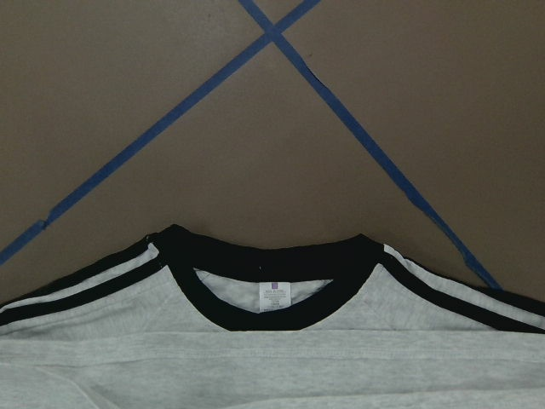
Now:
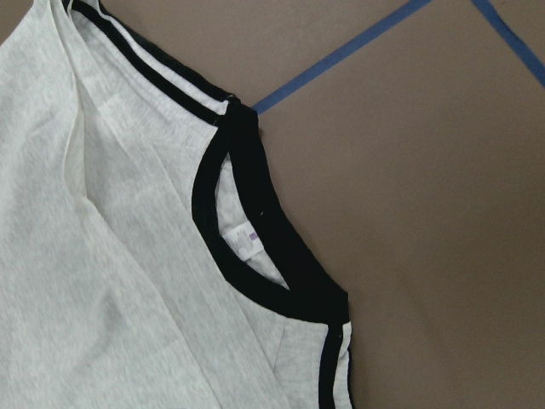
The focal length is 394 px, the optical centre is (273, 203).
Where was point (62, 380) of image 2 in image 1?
out of view
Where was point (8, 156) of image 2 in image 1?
out of view
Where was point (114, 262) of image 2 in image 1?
out of view
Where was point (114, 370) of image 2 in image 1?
out of view
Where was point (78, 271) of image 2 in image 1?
out of view
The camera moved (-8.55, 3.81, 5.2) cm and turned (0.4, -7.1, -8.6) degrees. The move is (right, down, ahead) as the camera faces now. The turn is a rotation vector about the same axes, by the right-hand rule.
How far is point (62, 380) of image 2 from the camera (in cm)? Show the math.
Same point in image 1: out of view, so can't triangulate
Estimated depth ~ 31.0 cm
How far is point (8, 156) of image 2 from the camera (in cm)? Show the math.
Same point in image 1: out of view, so can't triangulate
Estimated depth ~ 34.8 cm
